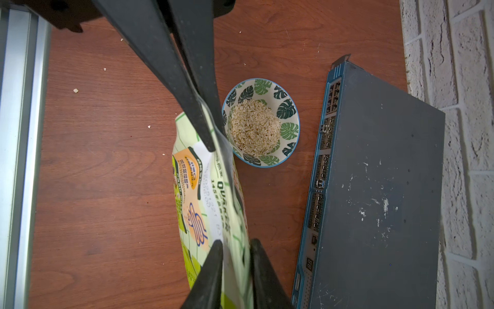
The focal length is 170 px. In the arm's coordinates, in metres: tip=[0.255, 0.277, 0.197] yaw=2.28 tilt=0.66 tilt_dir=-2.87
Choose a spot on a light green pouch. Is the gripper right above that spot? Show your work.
Light green pouch: pixel (203, 203)
Where the gripper would land: (239, 250)
Gap right in the image: about -0.017 m
Gap up in the image: about 0.020 m
Image right, in the arm's axes = (cos(yaw), sin(yaw)) = (cos(2.28), sin(2.28)) = (-0.651, 0.759)
Image up, in the arm's axes = (-sin(yaw), cos(yaw)) = (-0.759, -0.651)
Move = gap right * image right + gap up * image up = -0.017 * (-0.651, 0.759) + 0.020 * (-0.759, -0.651) = (-0.004, -0.026) m
Target = tip + move = (0.255, 0.277) + (-0.004, -0.026) = (0.251, 0.251) m
Length of the move = sqrt((-0.004)^2 + (-0.026)^2) = 0.026 m
Lined up (within 0.02 m)? 0.026 >= 0.02, so no
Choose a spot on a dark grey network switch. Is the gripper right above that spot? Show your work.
Dark grey network switch: pixel (379, 187)
Where the gripper would land: (239, 250)
Gap right in the image: about 0.324 m
Gap up in the image: about 0.016 m
Image right, in the arm's axes = (cos(yaw), sin(yaw)) = (cos(2.28), sin(2.28)) = (-0.651, 0.759)
Image up, in the arm's axes = (-sin(yaw), cos(yaw)) = (-0.759, -0.651)
Move = gap right * image right + gap up * image up = 0.324 * (-0.651, 0.759) + 0.016 * (-0.759, -0.651) = (-0.223, 0.236) m
Target = tip + move = (0.255, 0.277) + (-0.223, 0.236) = (0.032, 0.513) m
Length of the move = sqrt((-0.223)^2 + 0.236^2) = 0.325 m
Lined up (within 0.02 m)? 0.325 >= 0.02, so no
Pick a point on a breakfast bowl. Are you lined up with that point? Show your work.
Breakfast bowl: pixel (287, 107)
Where the gripper would land: (239, 250)
Gap right in the image: about 0.124 m
Gap up in the image: about 0.137 m
Image right, in the arm's axes = (cos(yaw), sin(yaw)) = (cos(2.28), sin(2.28)) = (-0.651, 0.759)
Image up, in the arm's axes = (-sin(yaw), cos(yaw)) = (-0.759, -0.651)
Move = gap right * image right + gap up * image up = 0.124 * (-0.651, 0.759) + 0.137 * (-0.759, -0.651) = (-0.185, 0.005) m
Target = tip + move = (0.255, 0.277) + (-0.185, 0.005) = (0.070, 0.282) m
Length of the move = sqrt((-0.185)^2 + 0.005^2) = 0.185 m
Lined up (within 0.02 m)? 0.185 >= 0.02, so no
